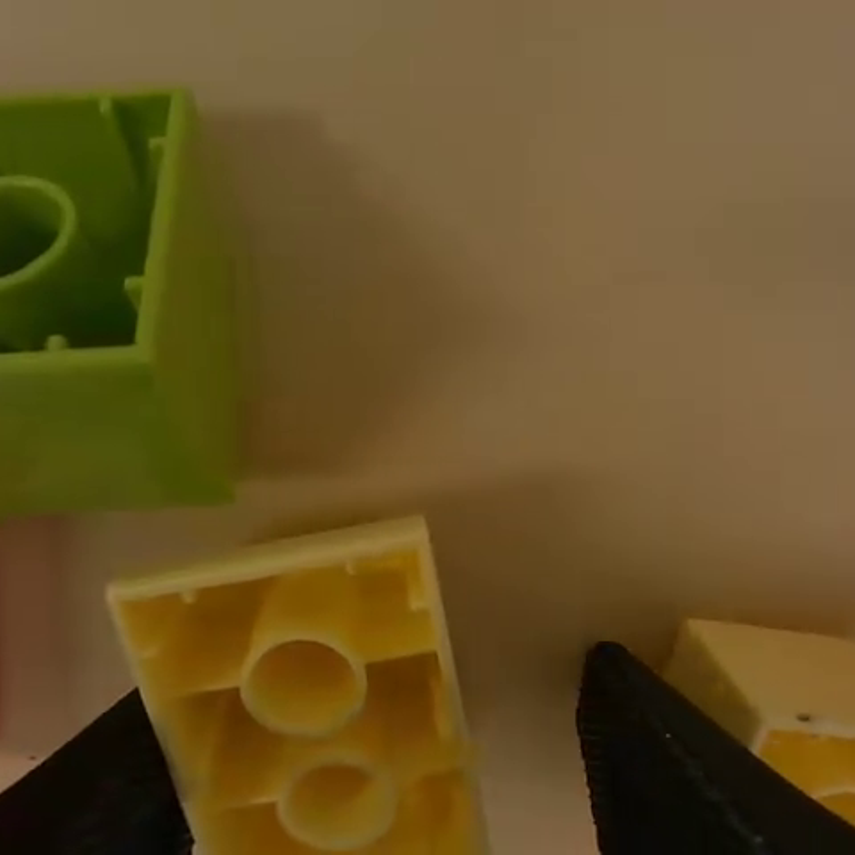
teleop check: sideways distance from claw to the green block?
0.034 m left.

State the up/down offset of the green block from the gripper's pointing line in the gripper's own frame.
0.055 m up relative to the gripper axis.

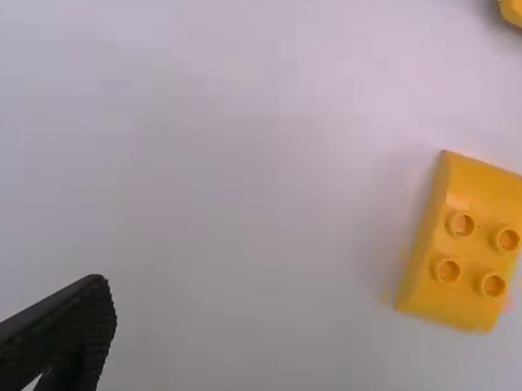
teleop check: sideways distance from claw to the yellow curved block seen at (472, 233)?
0.048 m right.

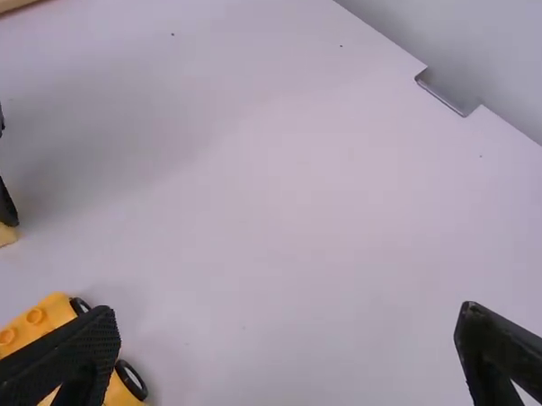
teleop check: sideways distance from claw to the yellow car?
0.085 m left.

